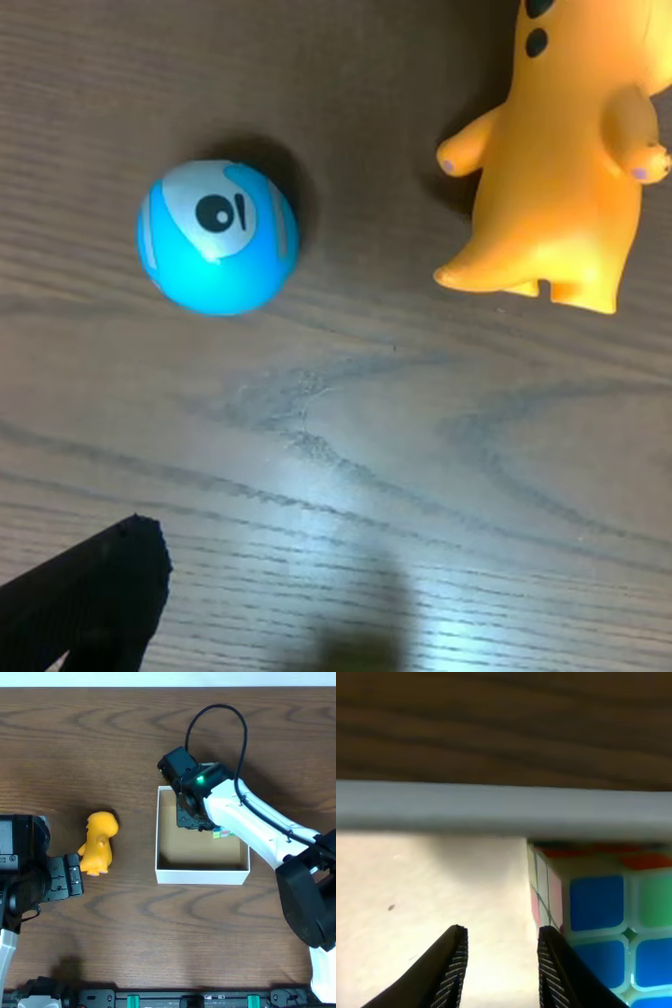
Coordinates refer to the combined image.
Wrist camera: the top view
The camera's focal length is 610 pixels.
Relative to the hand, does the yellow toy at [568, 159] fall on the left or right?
For the yellow toy at [568, 159], it's right.
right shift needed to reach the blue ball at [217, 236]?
No.
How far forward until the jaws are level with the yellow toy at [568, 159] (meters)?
It's 0.144 meters.
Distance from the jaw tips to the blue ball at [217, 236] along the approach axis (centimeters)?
13.0 centimeters from the fingertips.
